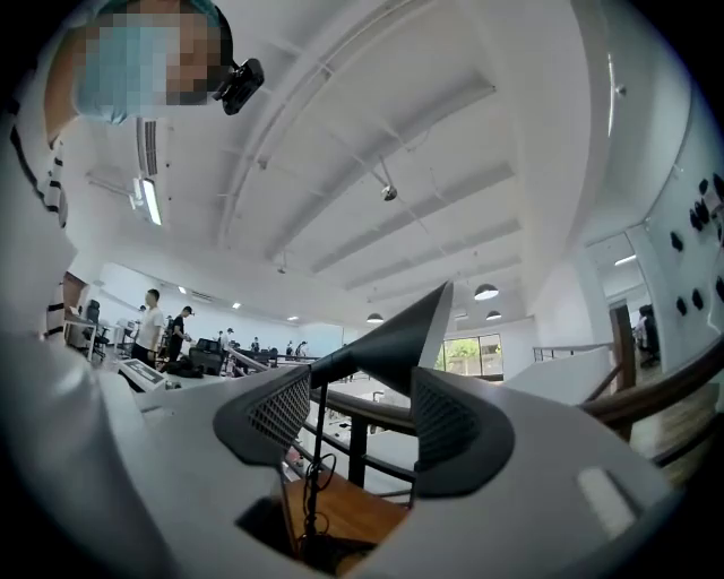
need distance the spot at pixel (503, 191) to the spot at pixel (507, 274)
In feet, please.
Roughly 9.5 feet
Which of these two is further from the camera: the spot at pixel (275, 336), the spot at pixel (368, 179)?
The spot at pixel (275, 336)
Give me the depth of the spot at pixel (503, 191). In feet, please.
Roughly 7.7 feet
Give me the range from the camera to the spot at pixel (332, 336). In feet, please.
Roughly 18.8 feet
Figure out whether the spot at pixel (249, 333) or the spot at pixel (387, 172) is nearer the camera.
The spot at pixel (387, 172)
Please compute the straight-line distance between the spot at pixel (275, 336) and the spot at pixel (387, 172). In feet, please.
Roughly 17.2 feet
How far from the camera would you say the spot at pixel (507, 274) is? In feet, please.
Roughly 13.7 feet
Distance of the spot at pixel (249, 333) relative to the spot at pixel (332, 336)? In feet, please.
Roughly 8.8 feet
